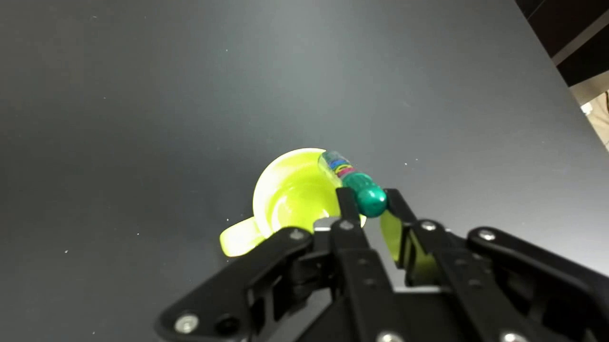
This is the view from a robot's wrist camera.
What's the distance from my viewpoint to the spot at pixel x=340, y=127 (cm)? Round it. 38cm
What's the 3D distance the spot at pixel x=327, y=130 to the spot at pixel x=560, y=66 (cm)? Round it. 58cm
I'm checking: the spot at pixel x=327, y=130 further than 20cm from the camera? yep
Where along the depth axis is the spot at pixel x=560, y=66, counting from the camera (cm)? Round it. 68cm
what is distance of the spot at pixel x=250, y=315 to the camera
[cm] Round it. 9cm
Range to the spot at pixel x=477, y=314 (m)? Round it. 0.08m
